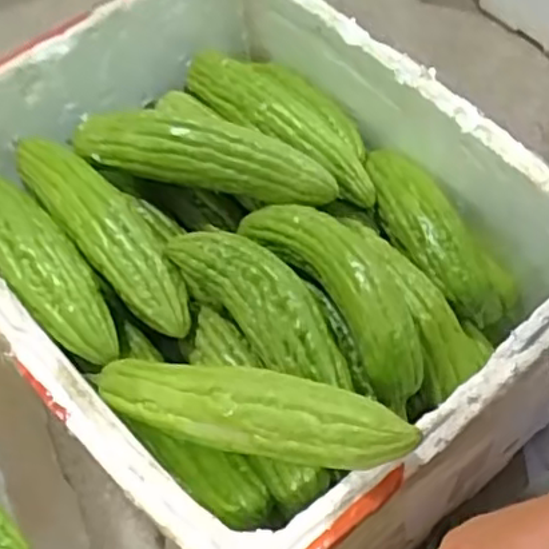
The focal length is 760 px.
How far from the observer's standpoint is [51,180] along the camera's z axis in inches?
31.99

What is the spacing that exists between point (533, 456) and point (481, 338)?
0.23m

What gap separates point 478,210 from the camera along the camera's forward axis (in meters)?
0.80

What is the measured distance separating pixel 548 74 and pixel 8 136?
3.029 ft

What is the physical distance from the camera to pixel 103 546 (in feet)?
2.78

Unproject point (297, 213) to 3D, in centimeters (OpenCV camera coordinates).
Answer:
(2.3, -5.6, 73.0)

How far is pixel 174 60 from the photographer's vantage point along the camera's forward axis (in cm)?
100.7

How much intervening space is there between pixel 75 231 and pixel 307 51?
36.2 cm

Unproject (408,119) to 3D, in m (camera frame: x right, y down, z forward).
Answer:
(0.146, -0.166, 0.836)

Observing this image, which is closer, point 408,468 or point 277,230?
point 408,468

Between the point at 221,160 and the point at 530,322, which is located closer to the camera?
the point at 530,322

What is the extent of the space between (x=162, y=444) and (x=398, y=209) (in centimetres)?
33.1

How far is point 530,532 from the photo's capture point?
304 millimetres

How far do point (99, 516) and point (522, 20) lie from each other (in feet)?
3.64

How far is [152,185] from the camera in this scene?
2.822 ft

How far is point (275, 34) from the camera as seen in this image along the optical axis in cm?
96.8

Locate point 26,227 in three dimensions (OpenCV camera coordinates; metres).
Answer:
(-0.230, -0.040, 0.759)

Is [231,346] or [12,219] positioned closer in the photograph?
[231,346]

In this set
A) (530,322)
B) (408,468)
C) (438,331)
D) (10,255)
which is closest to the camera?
(408,468)

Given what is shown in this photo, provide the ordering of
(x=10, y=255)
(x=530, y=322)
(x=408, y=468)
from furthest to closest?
(x=10, y=255), (x=530, y=322), (x=408, y=468)

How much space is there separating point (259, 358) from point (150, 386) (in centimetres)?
9.9

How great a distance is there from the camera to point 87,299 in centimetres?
71.1

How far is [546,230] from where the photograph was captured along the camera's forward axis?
703mm
